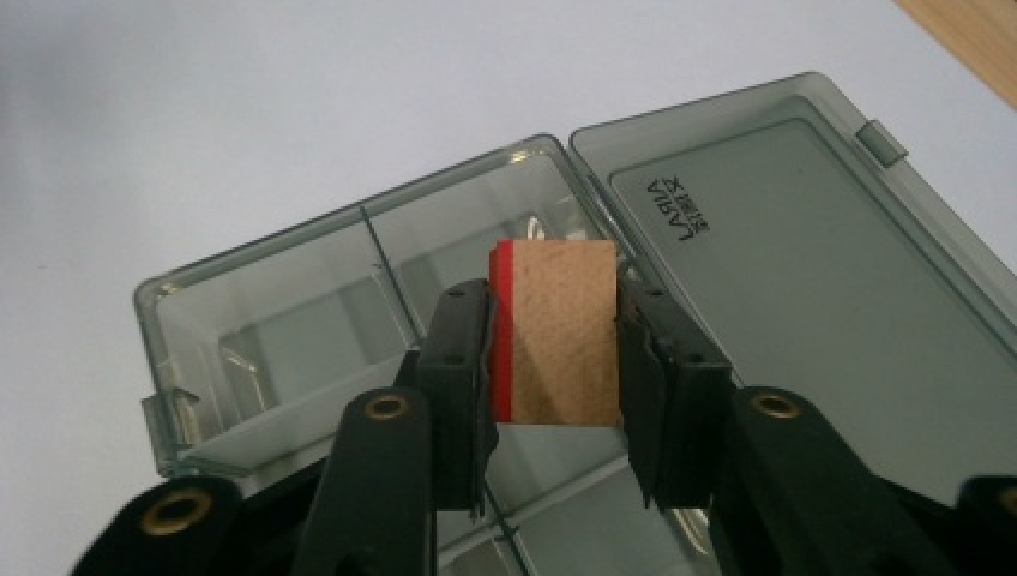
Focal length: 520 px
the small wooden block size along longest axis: 2.9 centimetres.
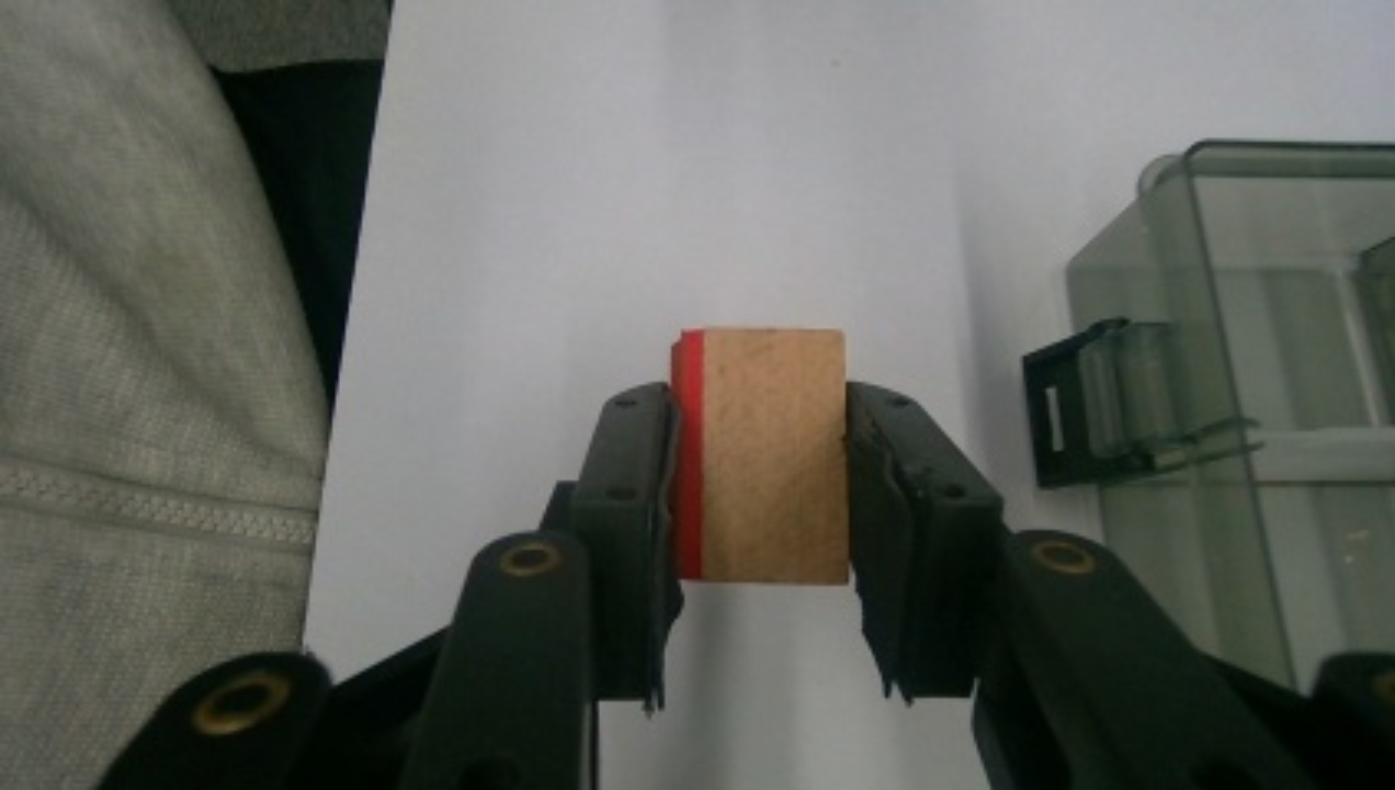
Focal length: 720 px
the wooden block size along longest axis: 2.9 centimetres.
